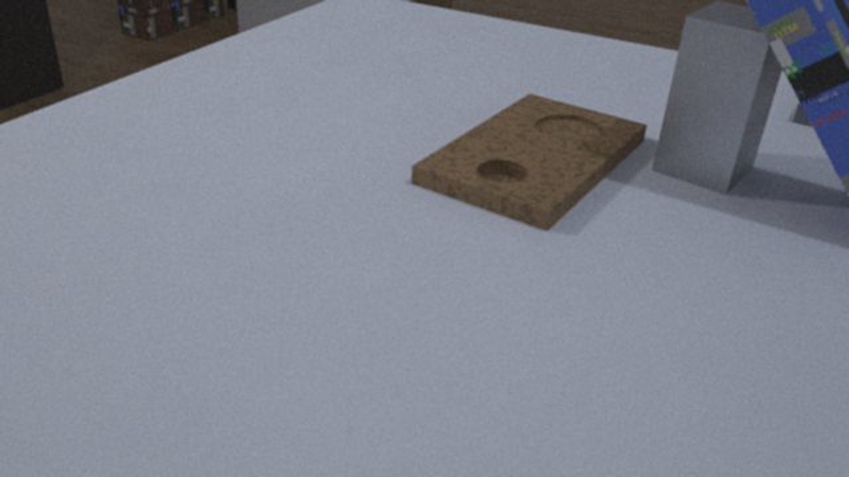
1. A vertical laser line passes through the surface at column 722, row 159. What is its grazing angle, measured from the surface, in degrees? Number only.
0
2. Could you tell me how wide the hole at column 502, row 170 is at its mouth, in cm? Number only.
2.5
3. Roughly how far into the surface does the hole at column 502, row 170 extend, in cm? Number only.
0.8
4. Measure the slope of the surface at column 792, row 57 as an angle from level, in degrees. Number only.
90
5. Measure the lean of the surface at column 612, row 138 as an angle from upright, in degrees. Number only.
90
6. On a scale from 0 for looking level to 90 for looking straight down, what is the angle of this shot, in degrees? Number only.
32
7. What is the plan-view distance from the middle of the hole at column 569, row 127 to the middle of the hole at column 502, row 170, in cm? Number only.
7.0
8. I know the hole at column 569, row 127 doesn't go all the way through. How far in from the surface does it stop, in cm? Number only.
0.3
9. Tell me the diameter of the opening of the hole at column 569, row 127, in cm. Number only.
3.7
